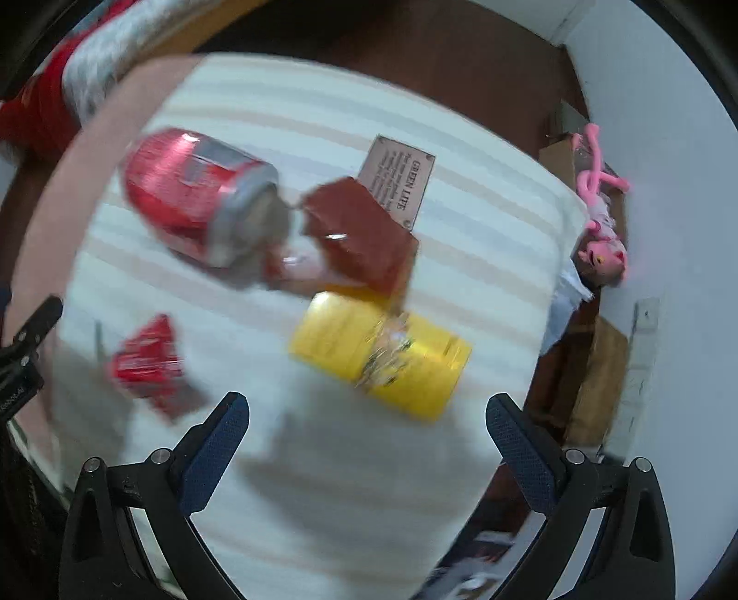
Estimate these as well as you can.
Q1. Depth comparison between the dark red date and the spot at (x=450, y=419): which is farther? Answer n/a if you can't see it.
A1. n/a

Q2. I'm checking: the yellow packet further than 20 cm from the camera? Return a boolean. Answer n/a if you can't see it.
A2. False

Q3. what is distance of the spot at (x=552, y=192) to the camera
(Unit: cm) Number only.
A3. 21.3

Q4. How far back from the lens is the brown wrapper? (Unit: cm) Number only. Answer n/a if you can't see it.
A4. 15.4

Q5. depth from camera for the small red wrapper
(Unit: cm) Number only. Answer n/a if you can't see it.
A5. 13.3

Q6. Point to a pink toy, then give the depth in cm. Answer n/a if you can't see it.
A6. (x=600, y=222), 47.9 cm

